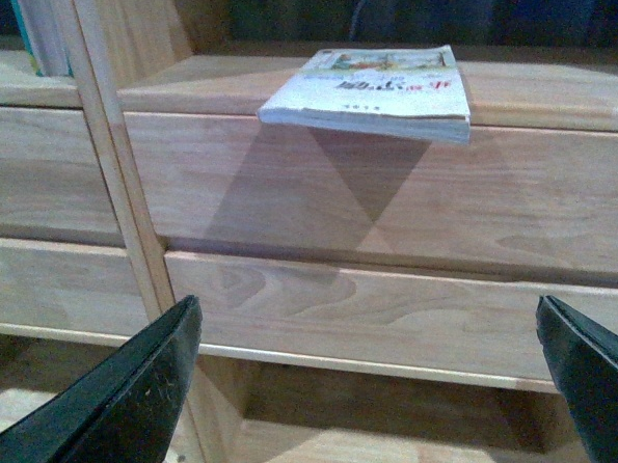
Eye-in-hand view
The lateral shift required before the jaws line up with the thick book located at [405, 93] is 0.045 m right.
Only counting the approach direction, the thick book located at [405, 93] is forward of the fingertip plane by 0.231 m.
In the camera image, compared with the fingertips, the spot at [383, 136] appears higher.
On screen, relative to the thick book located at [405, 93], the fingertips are lower.
